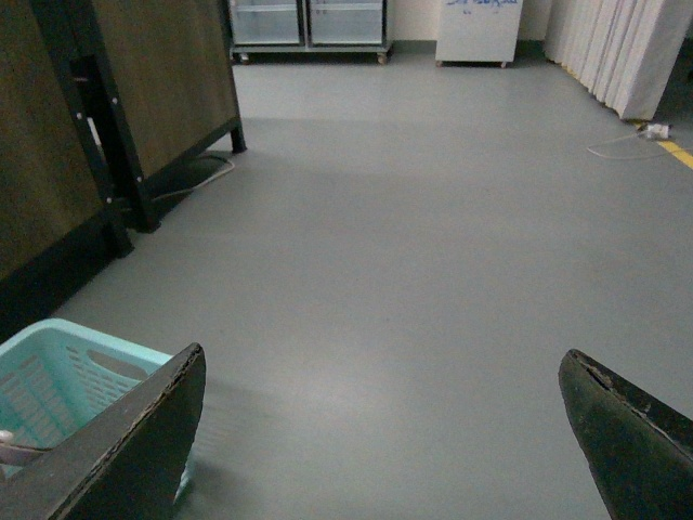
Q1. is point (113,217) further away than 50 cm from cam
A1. yes

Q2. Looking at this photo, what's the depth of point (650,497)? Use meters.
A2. The depth of point (650,497) is 0.074 m.

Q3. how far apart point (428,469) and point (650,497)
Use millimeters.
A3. Measured in 3D, the distance from point (428,469) to point (650,497) is 590 mm.

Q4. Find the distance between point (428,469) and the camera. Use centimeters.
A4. Point (428,469) is at a depth of 60.6 cm.

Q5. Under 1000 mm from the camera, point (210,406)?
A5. yes

